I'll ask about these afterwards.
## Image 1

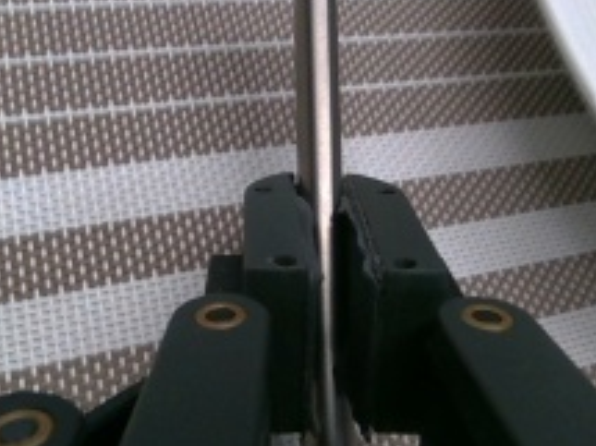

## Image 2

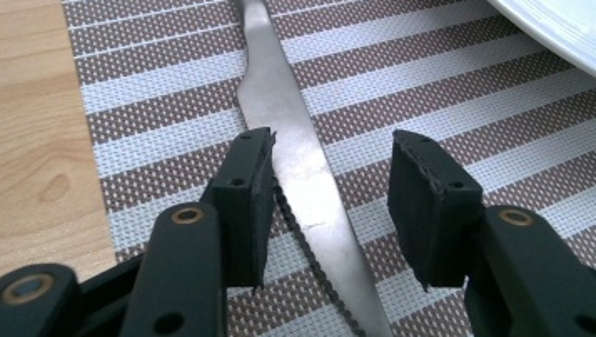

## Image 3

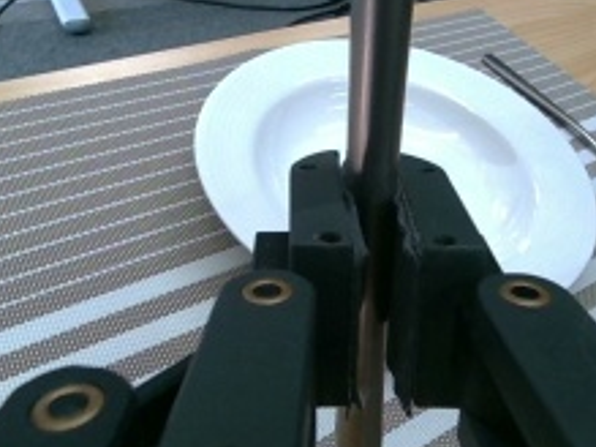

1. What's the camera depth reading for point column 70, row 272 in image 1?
10.1 cm
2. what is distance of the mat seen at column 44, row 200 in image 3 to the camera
29.8 cm
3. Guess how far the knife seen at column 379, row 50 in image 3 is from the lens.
8.5 cm
